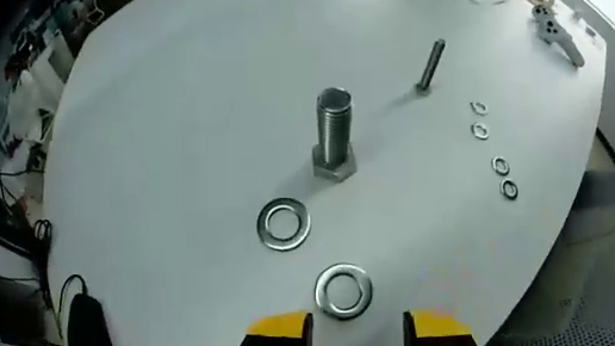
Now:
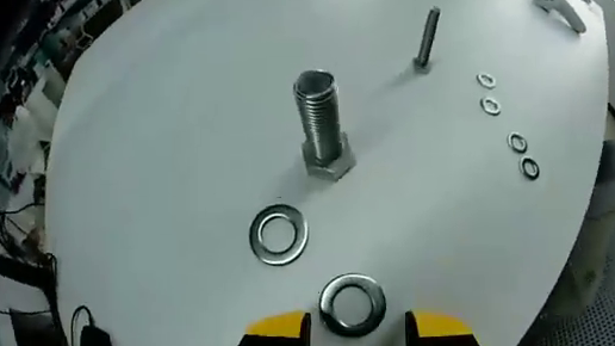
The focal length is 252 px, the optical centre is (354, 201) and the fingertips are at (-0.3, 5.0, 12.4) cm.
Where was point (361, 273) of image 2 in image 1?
[353, 264]
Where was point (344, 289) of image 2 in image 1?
[337, 276]
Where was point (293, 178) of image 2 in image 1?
[301, 176]
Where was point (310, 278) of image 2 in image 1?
[310, 267]
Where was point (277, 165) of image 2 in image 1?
[286, 164]
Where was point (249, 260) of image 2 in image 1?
[254, 245]
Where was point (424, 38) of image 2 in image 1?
[428, 66]
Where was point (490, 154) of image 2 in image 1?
[476, 175]
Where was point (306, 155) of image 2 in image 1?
[315, 157]
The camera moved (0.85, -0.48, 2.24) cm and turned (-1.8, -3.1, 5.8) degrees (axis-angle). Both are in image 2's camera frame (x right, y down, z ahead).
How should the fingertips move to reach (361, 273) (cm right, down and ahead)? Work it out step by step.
Match in image 1: (353, 264)
Lens distortion: small
Without the rotation = (353, 264) rotated by (1.8, 3.1, -5.8) degrees = (373, 255)
Shift in y = 255 - 273 = -18 px
Pixels from centre = 255 - 201 = 54 px
Depth = (focal length * move down - pixels from centre * move ahead) / shift = (252 * (-0.48) - 54 * 2.24) / (-18) = (-120.96 - 120.96) / (-18) = -241.92 / (-18) = 13.4 cm
Right of the camera ≈ 0.4 cm
Down from the camera ≈ 4.0 cm
Offset = (right, down, depth) - fingertips = (0.4, 4.0, 13.4) - (-0.3, 5.0, 12.4) = (0.7, -1.0, 1.0) cm
Is that point where the fingertips would close? maybe
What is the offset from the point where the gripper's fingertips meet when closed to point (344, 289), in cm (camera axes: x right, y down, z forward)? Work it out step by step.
Match in image 1: (337, 276)
Lens distortion: small
Without the rotation = (337, 276) rotated by (1.8, 3.1, -5.8) degrees = (358, 268)
Shift in y = 268 - 289 = -21 px
Pixels from centre = 268 - 201 = 67 px
Depth = (focal length * move down - pixels from centre * move ahead) / shift = (252 * (-0.48) - 67 * 2.24) / (-21) = (-120.96 - 150.08) / (-21) = -271.04 / (-21) = 12.9 cm
Right of the camera ≈ -0.5 cm
Down from the camera ≈ 4.7 cm
Offset = (right, down, depth) - fingertips = (-0.5, 4.7, 12.9) - (-0.3, 5.0, 12.4) = (-0.2, -0.3, 0.5) cm
Is that point where the fingertips would close? yes
